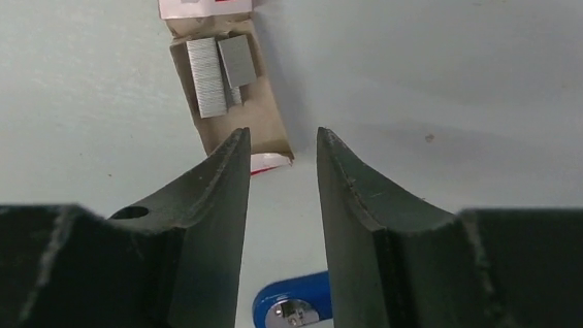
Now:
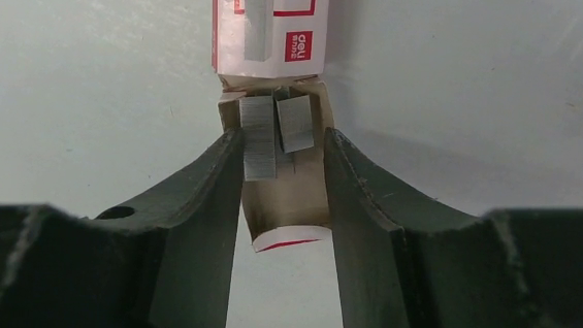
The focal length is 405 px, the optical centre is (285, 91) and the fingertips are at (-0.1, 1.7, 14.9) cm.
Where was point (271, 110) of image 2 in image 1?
[214, 50]
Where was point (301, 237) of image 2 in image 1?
[263, 166]
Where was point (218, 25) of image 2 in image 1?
out of view
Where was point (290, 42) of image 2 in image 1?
out of view
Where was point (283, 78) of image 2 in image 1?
[217, 17]
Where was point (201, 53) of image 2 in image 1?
[154, 15]
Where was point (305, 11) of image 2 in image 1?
out of view
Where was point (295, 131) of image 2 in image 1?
[238, 68]
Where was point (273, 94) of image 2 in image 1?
[215, 36]
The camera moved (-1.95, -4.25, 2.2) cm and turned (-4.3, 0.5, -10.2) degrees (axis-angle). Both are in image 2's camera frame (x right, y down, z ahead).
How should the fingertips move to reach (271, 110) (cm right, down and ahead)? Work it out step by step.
Same point in image 1: (214, 50)
Lens distortion: small
Without the rotation = (214, 50) rotated by (4.3, -0.5, 10.2) degrees = (221, 7)
Parallax in y = 7 - 110 = -103 px
Pixels from centre = 7 - 91 = -84 px
Depth = (focal length * move down - pixels from centre * move ahead) / parallax = (405 * (-4.25) - (-84) * 2.2) / (-103) = (-1721.25 - (-184.8)) / (-103) = -1536.45 / (-103) = 14.9 cm
Right of the camera = (x - centre x) * depth / focal length = (271 - 285) * 14.9 / 405 = -0.5 cm
Down from the camera = (y - centre y) * depth / focal length = (110 - 91) * 14.9 / 405 = 0.7 cm
Offset = (right, down, depth) - fingertips = (-0.5, 0.7, 14.9) - (-0.1, 1.7, 14.9) = (-0.4, -1.0, 0.0) cm
Between the fingers? maybe
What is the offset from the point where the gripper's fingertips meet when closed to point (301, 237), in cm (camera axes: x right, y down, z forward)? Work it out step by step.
Same point in image 1: (263, 166)
Lens distortion: small
Without the rotation = (263, 166) rotated by (4.3, -0.5, 10.2) degrees = (250, 130)
Parallax in y = 130 - 237 = -107 px
Pixels from centre = 130 - 91 = 39 px
Depth = (focal length * move down - pixels from centre * move ahead) / parallax = (405 * (-4.25) - 39 * 2.2) / (-107) = (-1721.25 - 85.8) / (-107) = -1807.05 / (-107) = 16.9 cm
Right of the camera = (x - centre x) * depth / focal length = (301 - 285) * 16.9 / 405 = 0.7 cm
Down from the camera = (y - centre y) * depth / focal length = (237 - 91) * 16.9 / 405 = 6.1 cm
Offset = (right, down, depth) - fingertips = (0.7, 6.1, 16.9) - (-0.1, 1.7, 14.9) = (0.8, 4.4, 2.0) cm
Between the fingers? no
